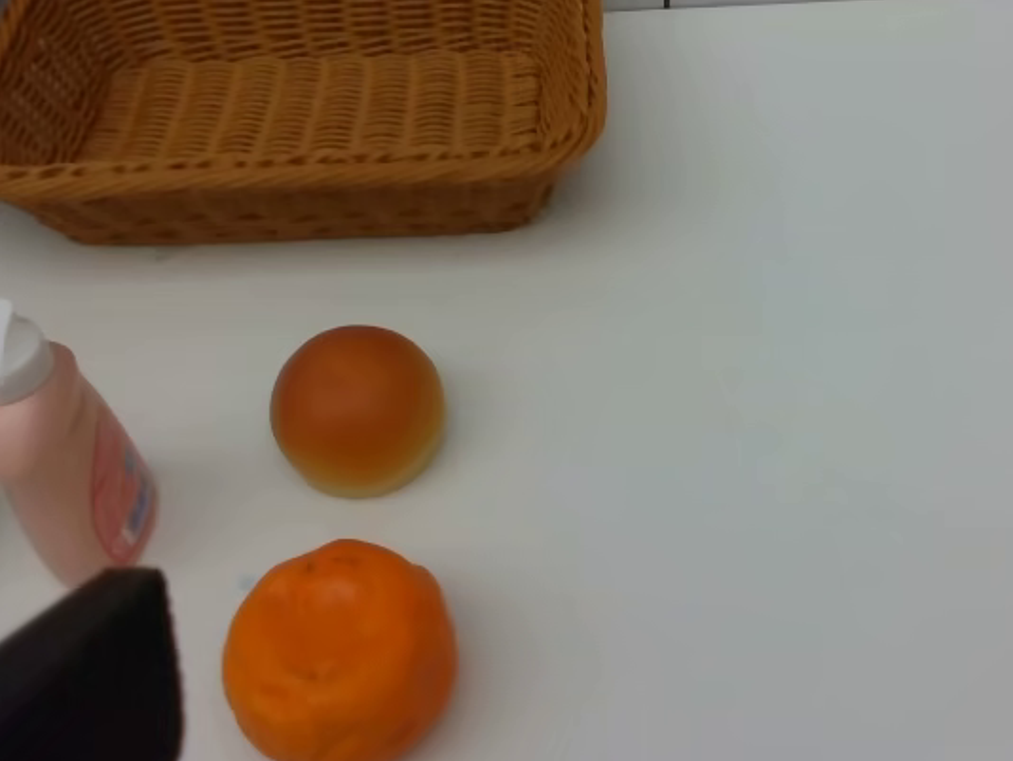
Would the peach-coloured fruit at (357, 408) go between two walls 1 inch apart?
No

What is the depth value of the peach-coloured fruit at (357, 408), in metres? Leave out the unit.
0.419

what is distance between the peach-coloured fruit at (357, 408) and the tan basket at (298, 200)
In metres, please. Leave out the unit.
0.130

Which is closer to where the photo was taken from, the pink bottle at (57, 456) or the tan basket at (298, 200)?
pink bottle

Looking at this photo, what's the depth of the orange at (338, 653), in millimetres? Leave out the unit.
344

